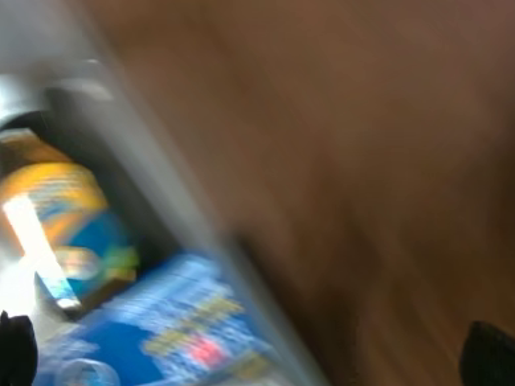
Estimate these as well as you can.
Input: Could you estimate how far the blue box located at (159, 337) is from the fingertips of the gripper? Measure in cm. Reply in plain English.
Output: Distance from the fingertips to the blue box located at (159, 337): 9.9 cm.
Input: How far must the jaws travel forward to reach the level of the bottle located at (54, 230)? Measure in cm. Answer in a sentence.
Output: In the pointing direction, the distance still to close between the jaws and the bottle located at (54, 230) is 9.1 cm.
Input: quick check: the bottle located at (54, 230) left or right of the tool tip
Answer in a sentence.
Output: In this image, the bottle located at (54, 230) sits on the gripper's left.
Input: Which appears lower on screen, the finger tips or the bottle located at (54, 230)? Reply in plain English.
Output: In the picture, the finger tips appear lower than the bottle located at (54, 230).
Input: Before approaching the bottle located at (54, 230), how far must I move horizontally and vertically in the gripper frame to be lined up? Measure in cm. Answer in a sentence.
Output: The sideways and vertical offset from the gripper's axis to the bottle located at (54, 230) is 8.5 cm to the left and 2.0 cm down.
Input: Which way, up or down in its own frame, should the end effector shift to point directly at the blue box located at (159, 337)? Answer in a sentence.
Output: For pointing at the blue box located at (159, 337), the required vertical shift in the end effector's frame is down.
